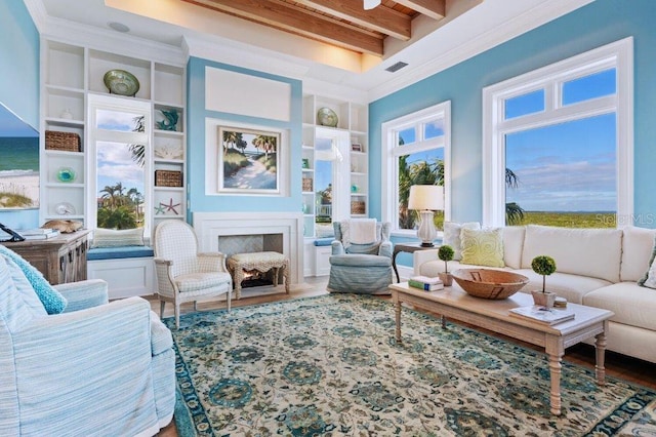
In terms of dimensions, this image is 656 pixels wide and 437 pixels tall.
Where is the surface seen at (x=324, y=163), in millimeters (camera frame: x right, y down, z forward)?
(-63, -959, 5949)

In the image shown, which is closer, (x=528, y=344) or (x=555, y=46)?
(x=528, y=344)

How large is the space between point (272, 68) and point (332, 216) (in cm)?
258

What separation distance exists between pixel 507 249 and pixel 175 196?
408 cm

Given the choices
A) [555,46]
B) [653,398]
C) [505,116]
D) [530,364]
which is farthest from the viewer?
[505,116]

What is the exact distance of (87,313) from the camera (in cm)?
143

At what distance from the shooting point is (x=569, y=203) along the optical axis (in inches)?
139

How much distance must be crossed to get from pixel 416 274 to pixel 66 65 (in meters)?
4.81

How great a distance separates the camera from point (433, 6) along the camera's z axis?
142 inches

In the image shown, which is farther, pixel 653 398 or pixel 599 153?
pixel 599 153

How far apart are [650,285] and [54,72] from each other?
6076 millimetres

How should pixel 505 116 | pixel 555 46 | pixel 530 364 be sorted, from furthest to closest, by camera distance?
pixel 505 116, pixel 555 46, pixel 530 364

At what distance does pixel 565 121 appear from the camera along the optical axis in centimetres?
349

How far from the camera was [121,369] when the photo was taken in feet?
4.89

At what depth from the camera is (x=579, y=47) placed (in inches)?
127

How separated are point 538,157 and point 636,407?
270cm

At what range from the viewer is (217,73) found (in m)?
4.32

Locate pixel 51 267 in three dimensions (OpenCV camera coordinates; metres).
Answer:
(-1.82, 0.32, 2.24)

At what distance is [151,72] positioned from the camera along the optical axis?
4.30 m

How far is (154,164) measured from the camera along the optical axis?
436cm

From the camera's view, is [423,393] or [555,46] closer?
[423,393]

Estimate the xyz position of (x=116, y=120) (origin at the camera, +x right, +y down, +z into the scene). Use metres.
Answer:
(-2.75, -1.27, 4.43)

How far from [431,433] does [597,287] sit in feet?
6.16
